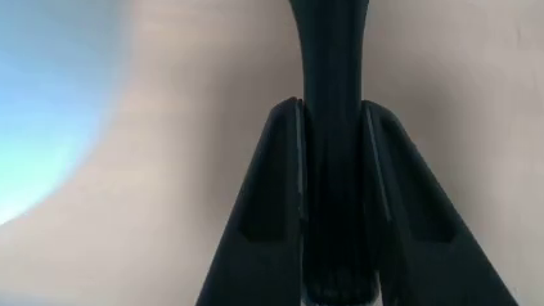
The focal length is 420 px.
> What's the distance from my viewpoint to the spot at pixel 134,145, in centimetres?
22.3 cm
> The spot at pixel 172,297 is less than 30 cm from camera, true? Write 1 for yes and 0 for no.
1
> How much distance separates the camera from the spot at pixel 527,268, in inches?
7.1 in
